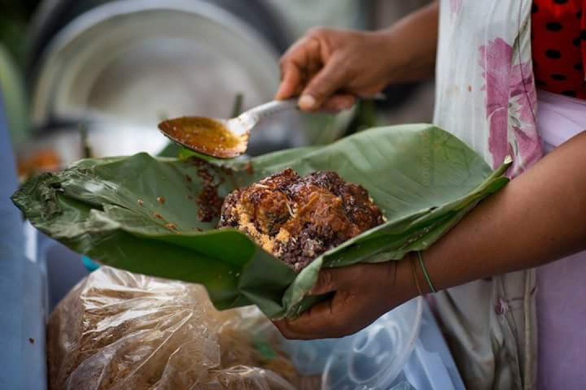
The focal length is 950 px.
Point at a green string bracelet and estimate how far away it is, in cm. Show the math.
Location: (425, 272)
Edges: (417, 251), (433, 292)
Size in the image = sqrt((433 - 417)^2 + (292 - 251)^2) = 44 px
Physical size ≈ 3.6 cm
Distance from the camera = focal length * physical size / size in the image = 950 * 3.6 / 44 = 77.7 cm
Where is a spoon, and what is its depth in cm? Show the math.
Location: (222, 129)
Edges: (171, 140), (382, 96)
Size in the image = sqrt((382 - 171)^2 + (140 - 96)^2) = 216 px
Physical size ≈ 21.6 cm
Distance from the camera = focal length * physical size / size in the image = 950 * 21.6 / 216 = 95.0 cm
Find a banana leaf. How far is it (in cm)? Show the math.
Location: (230, 257)
Edges: (40, 229), (504, 183)
Size in the image = sqrt((504 - 40)^2 + (229 - 183)^2) = 466 px
Physical size ≈ 38.5 cm
Distance from the camera = focal length * physical size / size in the image = 950 * 38.5 / 466 = 78.5 cm
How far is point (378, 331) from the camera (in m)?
0.918
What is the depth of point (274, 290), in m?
0.771
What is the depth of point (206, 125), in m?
0.967
